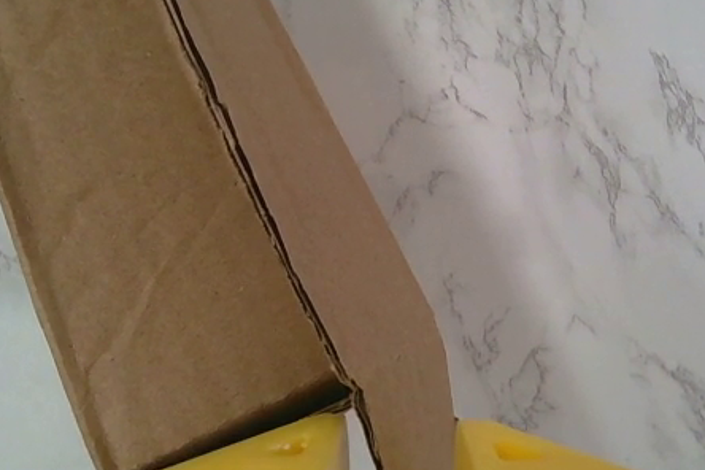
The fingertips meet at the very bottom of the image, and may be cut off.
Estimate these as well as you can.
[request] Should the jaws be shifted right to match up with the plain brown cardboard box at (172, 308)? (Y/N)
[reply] N
